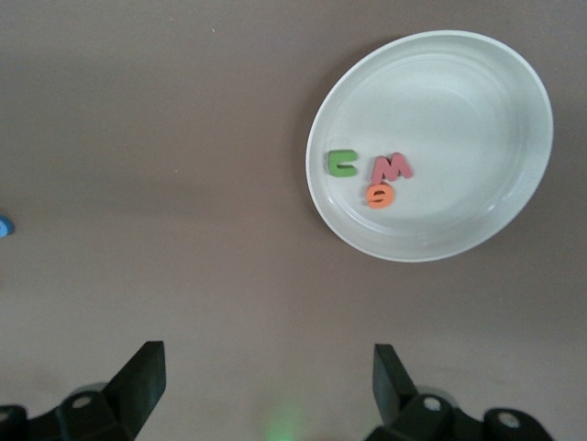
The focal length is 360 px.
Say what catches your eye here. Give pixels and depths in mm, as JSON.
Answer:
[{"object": "beige plate", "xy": [431, 144], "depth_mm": 308}]

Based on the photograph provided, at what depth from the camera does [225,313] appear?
426mm

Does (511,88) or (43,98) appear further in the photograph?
(43,98)

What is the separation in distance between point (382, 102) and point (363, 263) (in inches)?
6.51

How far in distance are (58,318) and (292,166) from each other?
1.204ft

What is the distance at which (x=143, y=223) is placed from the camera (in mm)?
372

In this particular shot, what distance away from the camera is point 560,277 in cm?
36.8

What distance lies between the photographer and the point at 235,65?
0.955ft

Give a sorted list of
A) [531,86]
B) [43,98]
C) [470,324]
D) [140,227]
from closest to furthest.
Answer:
[531,86], [43,98], [140,227], [470,324]

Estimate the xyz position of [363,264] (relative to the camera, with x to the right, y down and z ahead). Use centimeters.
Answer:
(7.2, 4.5, 37.7)

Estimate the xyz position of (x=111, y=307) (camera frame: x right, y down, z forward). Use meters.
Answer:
(-0.227, 0.105, 0.433)

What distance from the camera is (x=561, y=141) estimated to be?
303mm

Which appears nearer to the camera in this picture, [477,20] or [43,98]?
[477,20]

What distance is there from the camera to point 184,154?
0.33 metres

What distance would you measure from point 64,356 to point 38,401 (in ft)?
0.42

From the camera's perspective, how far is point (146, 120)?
0.32m

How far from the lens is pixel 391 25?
270 millimetres

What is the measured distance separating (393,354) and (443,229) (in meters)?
0.23
